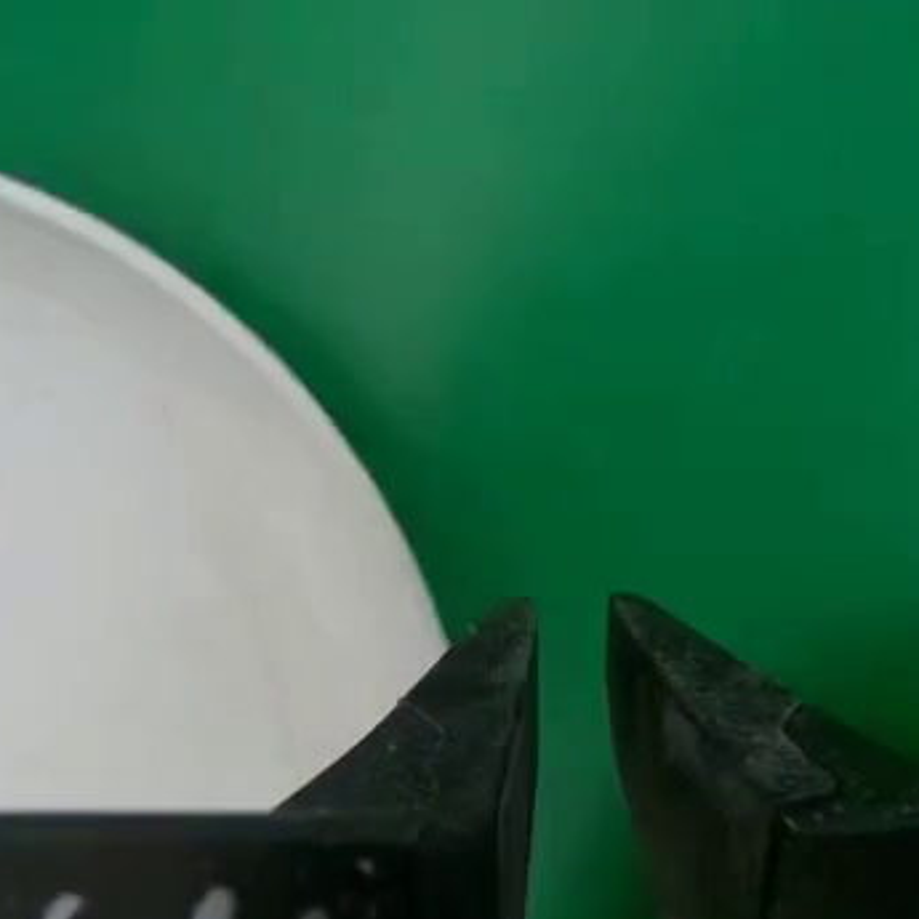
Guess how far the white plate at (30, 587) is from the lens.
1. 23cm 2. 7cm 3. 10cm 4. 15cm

4

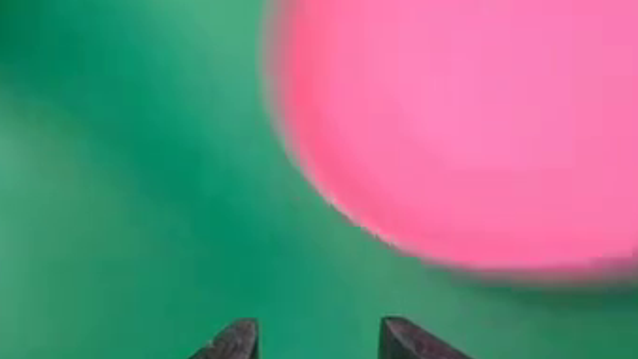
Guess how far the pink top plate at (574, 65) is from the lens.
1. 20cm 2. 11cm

1

